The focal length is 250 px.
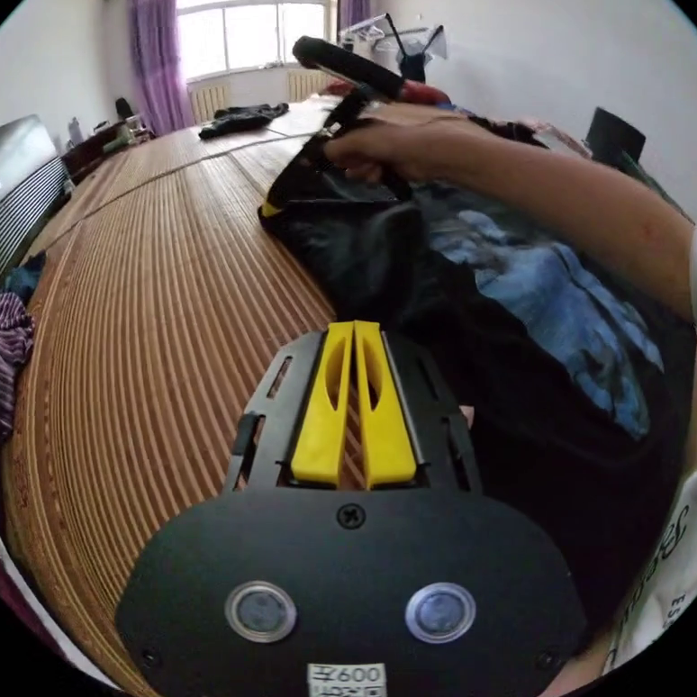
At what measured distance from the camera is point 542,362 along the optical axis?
51.8 centimetres

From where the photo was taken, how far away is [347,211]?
801 mm

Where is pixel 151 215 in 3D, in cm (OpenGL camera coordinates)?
(-91.2, 58.4, -84.9)

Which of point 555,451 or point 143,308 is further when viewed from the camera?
point 143,308

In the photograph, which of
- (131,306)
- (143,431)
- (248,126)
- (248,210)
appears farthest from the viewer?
(248,126)

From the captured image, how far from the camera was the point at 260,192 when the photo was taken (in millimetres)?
910

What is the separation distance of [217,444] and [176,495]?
135 millimetres

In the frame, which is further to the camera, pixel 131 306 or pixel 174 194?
pixel 174 194

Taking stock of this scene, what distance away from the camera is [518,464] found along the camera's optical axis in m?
0.424

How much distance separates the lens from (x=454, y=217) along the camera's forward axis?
2.750 feet

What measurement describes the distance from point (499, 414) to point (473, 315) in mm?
256

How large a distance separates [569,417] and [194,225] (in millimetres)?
1318

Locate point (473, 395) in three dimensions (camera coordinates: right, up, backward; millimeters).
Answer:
(264, -104, -500)

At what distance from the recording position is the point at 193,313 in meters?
0.579

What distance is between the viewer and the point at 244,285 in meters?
0.633

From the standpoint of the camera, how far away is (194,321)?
568mm

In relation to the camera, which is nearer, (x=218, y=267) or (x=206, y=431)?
(x=206, y=431)

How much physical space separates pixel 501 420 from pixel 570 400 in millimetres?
223

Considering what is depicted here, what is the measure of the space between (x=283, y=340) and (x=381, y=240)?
1.401 ft

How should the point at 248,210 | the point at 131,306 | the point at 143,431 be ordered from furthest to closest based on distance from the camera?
the point at 248,210 → the point at 131,306 → the point at 143,431

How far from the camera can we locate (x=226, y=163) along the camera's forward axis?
3.691 ft

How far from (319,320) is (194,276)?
41.2 cm

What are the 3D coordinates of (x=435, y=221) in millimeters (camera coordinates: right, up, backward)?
(317, 456, -811)
